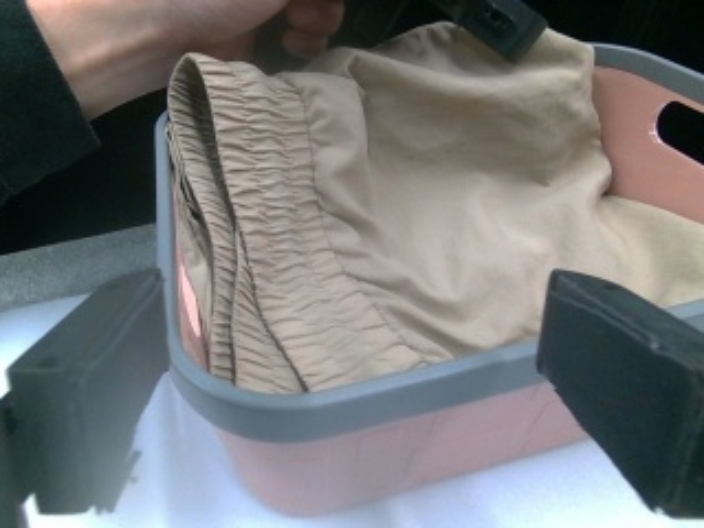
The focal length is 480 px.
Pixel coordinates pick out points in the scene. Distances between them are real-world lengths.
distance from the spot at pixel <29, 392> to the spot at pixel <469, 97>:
24.5 centimetres
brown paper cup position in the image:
not in frame
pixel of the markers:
no markers in this image
